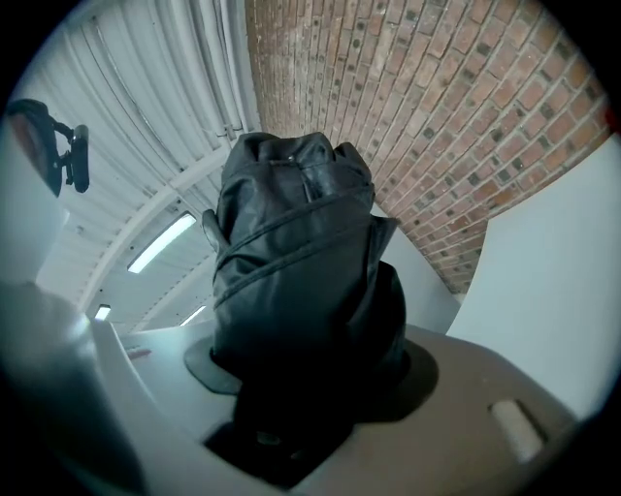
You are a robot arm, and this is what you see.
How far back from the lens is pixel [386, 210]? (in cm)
Estimated at 81.0 cm.

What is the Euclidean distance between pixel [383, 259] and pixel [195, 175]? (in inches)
They're about 77.9 in apart.

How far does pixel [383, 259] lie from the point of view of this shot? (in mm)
Roughly 648 mm from the viewpoint.

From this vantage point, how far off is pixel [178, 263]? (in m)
I'd say 2.386 m.

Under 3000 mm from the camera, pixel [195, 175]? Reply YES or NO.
YES

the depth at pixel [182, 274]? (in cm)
Approximately 272.0 cm.

